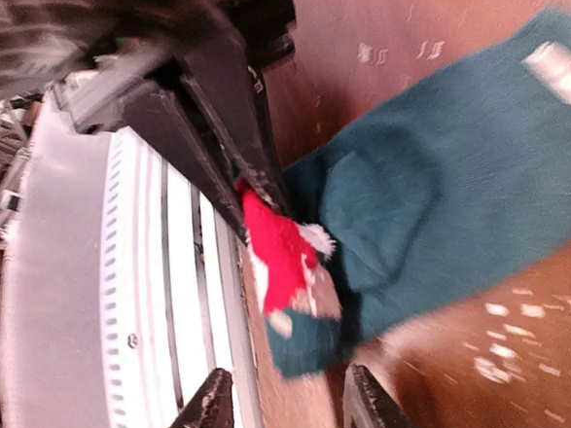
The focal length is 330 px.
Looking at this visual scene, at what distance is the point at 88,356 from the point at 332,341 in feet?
0.724

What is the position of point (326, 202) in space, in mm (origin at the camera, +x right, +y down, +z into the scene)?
(17, -5, 135)

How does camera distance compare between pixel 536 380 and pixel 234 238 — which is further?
pixel 234 238

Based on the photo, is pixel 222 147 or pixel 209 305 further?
pixel 209 305

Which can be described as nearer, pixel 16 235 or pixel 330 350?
pixel 330 350

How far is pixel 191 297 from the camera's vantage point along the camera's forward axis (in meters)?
0.175

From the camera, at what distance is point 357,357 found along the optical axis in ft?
0.392

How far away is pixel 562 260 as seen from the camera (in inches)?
3.43

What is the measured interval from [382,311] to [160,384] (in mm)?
137

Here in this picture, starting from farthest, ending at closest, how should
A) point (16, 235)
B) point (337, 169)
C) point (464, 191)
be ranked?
point (16, 235) → point (337, 169) → point (464, 191)

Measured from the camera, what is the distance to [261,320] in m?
0.148

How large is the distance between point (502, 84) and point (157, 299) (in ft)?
0.705

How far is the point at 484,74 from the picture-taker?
115 millimetres

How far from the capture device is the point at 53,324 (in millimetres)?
272

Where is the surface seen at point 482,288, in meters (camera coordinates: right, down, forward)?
(0.070, 0.027, 0.102)

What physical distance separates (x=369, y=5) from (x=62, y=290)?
355mm

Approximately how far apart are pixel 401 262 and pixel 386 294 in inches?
0.53

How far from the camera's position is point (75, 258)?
0.271 metres

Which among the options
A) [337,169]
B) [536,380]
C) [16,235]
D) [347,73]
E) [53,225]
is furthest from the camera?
[16,235]

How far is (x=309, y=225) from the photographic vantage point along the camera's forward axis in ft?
0.461

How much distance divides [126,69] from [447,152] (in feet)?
0.412

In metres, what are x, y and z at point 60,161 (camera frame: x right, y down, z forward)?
(-0.313, -0.071, 0.384)

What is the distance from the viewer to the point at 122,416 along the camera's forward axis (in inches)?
6.99
